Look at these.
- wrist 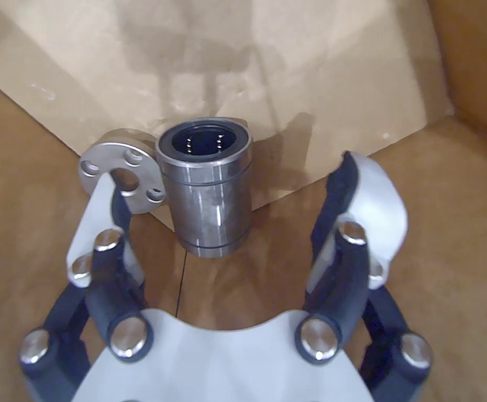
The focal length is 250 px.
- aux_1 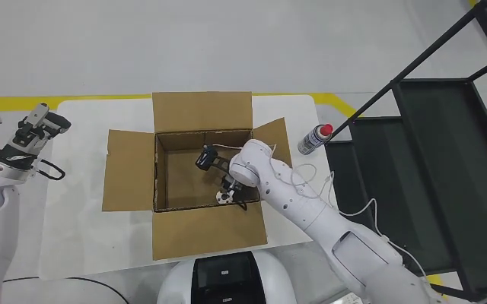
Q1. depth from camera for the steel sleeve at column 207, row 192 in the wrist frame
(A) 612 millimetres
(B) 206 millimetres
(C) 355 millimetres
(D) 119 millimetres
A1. (D)

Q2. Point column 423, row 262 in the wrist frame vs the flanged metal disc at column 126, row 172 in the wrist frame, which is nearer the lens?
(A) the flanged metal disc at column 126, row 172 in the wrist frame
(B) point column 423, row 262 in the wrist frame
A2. (B)

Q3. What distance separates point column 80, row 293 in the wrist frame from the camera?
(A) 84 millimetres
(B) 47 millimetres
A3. (A)

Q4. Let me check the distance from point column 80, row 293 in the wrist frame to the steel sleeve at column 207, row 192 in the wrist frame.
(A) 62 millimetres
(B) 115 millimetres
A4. (A)

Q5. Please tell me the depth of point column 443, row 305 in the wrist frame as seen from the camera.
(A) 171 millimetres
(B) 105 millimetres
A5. (B)

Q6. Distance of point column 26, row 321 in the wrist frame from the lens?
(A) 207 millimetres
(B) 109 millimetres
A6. (B)

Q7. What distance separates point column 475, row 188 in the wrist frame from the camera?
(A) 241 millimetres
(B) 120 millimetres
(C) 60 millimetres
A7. (B)

